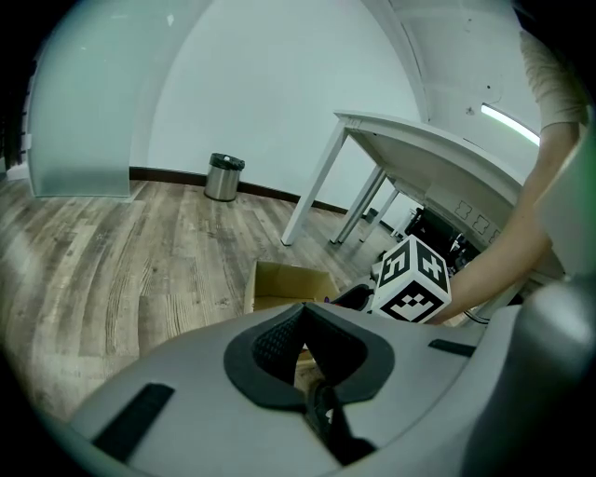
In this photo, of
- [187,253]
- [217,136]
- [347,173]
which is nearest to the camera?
[187,253]

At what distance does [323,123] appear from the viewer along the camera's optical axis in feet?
3.725

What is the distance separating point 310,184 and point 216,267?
0.558 metres

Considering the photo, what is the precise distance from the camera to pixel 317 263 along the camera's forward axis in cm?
82.6

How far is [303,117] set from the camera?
1.015 meters

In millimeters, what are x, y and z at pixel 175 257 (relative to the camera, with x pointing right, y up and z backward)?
(-476, -76, -429)

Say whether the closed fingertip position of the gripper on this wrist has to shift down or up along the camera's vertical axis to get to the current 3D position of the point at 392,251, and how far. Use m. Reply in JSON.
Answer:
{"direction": "up", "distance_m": 0.035}

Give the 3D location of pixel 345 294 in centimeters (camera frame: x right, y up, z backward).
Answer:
(8.5, -11.0, -25.1)

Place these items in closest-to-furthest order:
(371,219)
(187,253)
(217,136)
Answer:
(187,253) → (217,136) → (371,219)

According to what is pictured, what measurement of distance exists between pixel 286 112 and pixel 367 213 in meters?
2.557

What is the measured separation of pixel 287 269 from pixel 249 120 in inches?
43.65

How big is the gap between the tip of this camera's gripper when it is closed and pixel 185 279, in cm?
49.8

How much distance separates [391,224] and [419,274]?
4038mm

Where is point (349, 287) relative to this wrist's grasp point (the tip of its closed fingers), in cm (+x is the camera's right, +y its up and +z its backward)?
(8.9, -4.5, -15.0)

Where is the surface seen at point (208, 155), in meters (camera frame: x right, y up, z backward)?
(-0.688, 0.615, -0.847)

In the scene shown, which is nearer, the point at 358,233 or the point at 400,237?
the point at 358,233

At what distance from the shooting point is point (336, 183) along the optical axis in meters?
1.761

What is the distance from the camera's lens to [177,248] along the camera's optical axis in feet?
1.514

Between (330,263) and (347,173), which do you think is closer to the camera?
(330,263)

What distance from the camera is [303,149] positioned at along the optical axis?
122.7 centimetres

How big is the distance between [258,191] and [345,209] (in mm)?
1498

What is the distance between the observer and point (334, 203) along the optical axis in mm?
2020

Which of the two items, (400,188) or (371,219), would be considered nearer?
(400,188)

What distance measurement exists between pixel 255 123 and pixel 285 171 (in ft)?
1.706

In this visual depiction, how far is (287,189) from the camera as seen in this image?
144.4 centimetres

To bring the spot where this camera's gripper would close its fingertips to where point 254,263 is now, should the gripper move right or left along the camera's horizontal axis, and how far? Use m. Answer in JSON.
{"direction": "left", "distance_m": 0.144}

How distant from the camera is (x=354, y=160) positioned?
1.649m
